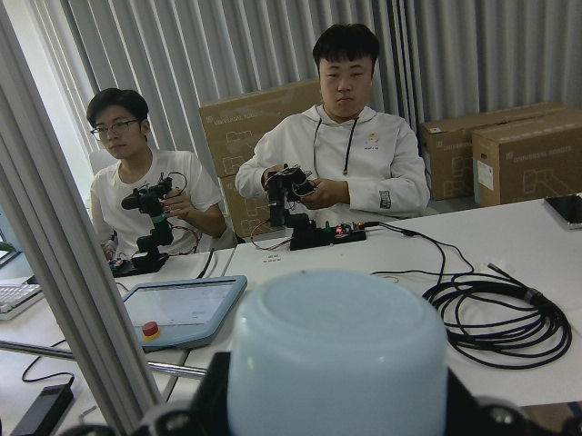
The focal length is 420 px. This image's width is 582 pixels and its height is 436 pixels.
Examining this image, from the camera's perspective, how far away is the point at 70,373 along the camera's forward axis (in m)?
0.783

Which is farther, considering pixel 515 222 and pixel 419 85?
pixel 419 85

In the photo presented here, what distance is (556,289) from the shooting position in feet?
2.428

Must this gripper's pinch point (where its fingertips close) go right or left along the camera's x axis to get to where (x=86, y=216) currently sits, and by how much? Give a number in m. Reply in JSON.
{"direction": "left", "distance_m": 0.213}

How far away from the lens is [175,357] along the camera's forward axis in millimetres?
765

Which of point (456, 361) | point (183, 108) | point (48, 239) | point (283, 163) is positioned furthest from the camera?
point (183, 108)

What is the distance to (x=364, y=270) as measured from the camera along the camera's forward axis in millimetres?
925

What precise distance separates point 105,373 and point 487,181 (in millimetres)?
2557

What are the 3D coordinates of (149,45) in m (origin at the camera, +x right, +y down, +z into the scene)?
(-1.073, -1.247, 3.079)

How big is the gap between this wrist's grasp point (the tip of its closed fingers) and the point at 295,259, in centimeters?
87.5

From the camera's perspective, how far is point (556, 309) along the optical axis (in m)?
0.678

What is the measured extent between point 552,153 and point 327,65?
171.8cm

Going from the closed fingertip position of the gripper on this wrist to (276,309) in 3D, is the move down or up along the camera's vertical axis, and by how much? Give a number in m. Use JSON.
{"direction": "up", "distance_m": 0.035}

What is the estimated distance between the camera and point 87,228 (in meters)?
0.406

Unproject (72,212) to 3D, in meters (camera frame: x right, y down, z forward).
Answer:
(-0.207, -0.003, 0.389)

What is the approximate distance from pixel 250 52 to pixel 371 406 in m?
3.217

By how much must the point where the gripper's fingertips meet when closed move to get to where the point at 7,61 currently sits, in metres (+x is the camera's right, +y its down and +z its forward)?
(-0.247, -0.187, 0.182)

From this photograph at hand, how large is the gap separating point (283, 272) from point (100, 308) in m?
0.593

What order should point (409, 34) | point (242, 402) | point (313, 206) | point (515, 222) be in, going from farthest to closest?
1. point (409, 34)
2. point (313, 206)
3. point (515, 222)
4. point (242, 402)

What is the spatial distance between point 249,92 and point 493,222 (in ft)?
8.135

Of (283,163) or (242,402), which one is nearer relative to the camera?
(242,402)

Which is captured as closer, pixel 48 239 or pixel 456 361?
pixel 48 239

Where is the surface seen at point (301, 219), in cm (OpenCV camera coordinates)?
(1.4, 1.0, 109.7)

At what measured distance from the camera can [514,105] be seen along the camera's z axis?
3.112m

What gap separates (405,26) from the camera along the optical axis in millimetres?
2933

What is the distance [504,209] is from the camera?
1.056 meters
